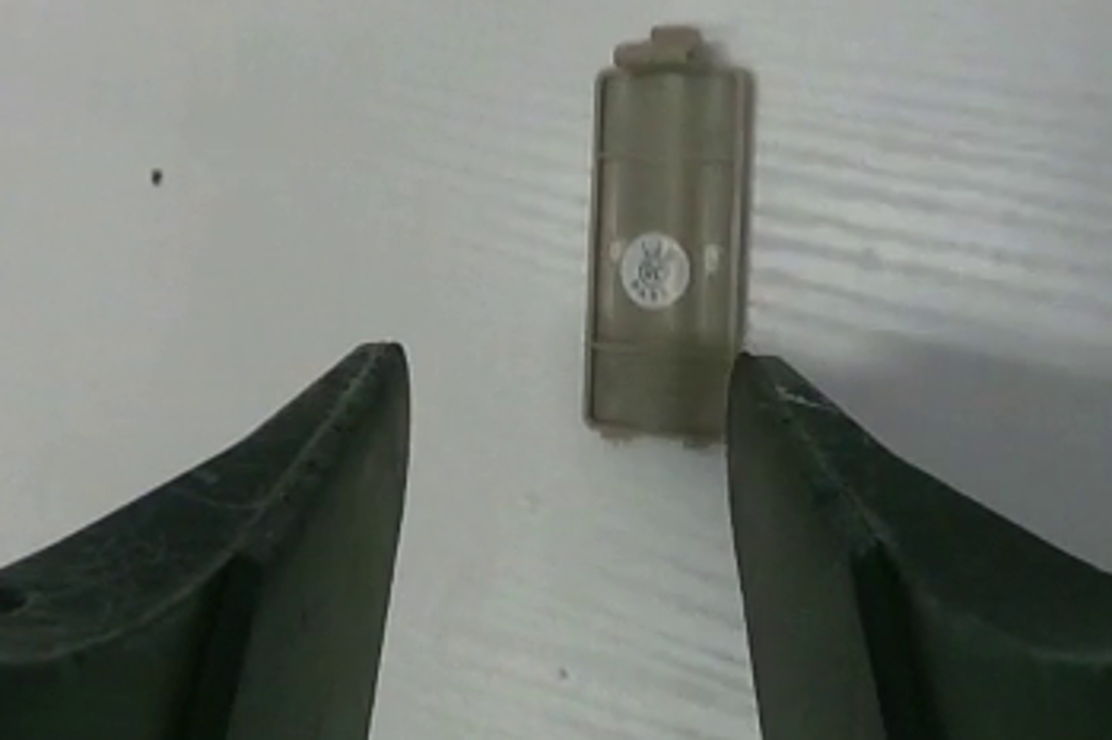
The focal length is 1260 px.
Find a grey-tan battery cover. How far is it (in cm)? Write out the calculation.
Location: (675, 109)
Endpoints: (662, 432), (677, 26)
Span in the image = sqrt((677 - 662)**2 + (432 - 26)**2) = 406 px
True span ~ 6.1 cm
Depth = focal length * true span / span in the image = 1260 * 6.1 / 406 = 18.9 cm
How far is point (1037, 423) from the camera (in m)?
0.165
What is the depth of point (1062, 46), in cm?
16.5
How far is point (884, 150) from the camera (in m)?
0.175
